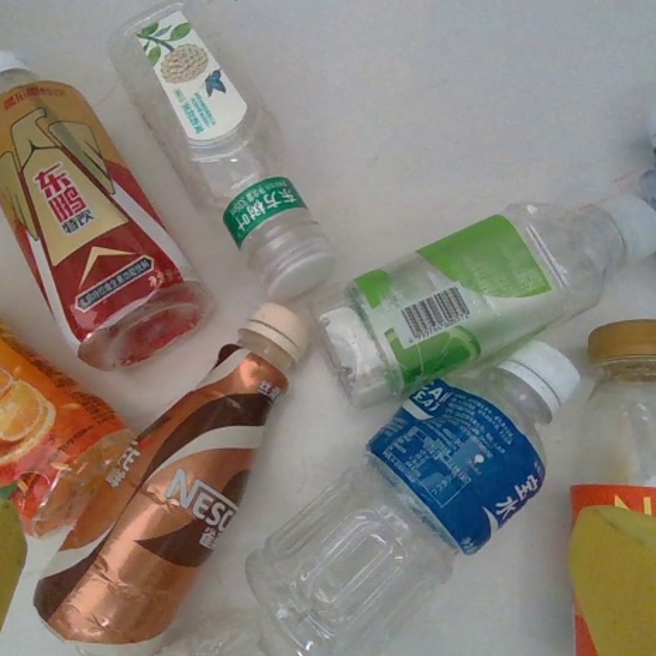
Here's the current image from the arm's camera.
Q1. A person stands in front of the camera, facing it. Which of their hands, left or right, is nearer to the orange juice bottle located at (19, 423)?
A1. Right

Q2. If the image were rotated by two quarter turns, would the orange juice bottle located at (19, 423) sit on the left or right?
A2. Right

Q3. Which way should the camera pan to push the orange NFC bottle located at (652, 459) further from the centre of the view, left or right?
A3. Left

